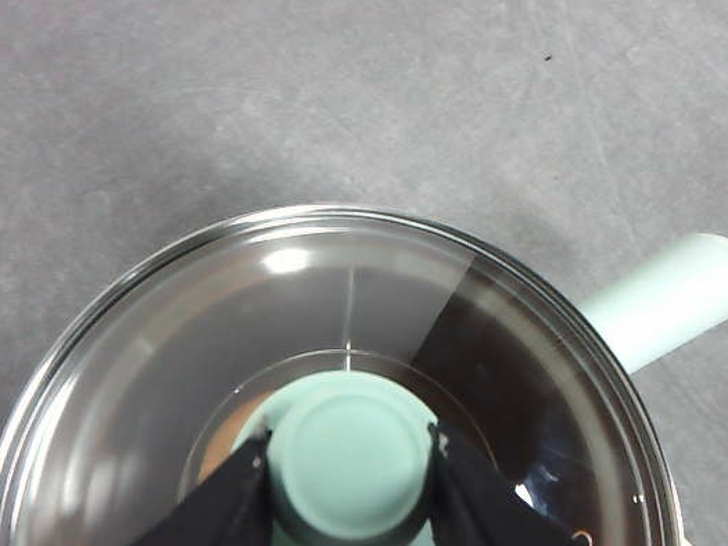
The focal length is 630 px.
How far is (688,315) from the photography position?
0.218m

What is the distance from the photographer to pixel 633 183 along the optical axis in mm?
375

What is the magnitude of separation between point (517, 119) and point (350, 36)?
119mm

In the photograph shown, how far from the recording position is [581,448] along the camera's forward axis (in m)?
0.164

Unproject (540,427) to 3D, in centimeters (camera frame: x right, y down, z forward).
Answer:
(4.8, 4.2, 17.0)

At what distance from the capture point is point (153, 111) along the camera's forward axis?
1.235 ft

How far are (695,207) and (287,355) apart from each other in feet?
0.952

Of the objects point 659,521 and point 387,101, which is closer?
point 659,521

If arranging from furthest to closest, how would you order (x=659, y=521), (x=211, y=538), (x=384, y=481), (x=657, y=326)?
(x=657, y=326)
(x=659, y=521)
(x=384, y=481)
(x=211, y=538)

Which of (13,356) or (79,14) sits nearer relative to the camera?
(13,356)

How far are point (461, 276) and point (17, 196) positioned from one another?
0.278 meters

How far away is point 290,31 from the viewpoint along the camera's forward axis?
408mm

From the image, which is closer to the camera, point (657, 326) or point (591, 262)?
point (657, 326)

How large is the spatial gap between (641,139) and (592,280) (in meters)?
0.103

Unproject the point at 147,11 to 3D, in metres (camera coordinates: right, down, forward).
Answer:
(-0.138, -0.167, 0.408)

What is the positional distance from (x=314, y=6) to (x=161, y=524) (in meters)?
0.394

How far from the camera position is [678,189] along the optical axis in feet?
1.232

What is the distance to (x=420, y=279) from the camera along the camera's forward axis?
184 millimetres

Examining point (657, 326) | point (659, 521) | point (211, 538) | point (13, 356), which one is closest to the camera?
point (211, 538)

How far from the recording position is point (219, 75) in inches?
15.36

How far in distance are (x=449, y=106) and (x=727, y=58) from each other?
188mm

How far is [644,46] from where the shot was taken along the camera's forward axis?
42.0 centimetres

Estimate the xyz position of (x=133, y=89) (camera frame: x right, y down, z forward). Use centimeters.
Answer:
(-13.8, -11.1, 38.2)
